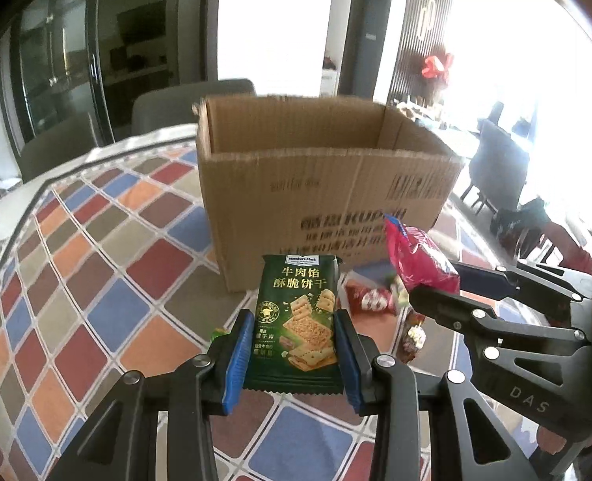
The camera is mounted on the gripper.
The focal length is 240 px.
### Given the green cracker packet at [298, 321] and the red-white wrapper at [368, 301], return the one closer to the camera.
green cracker packet

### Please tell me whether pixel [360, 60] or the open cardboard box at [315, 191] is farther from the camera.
pixel [360, 60]

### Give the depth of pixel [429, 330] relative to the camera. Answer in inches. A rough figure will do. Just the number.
9

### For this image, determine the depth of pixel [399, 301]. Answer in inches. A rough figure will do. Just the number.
9

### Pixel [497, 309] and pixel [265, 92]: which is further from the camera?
pixel [265, 92]

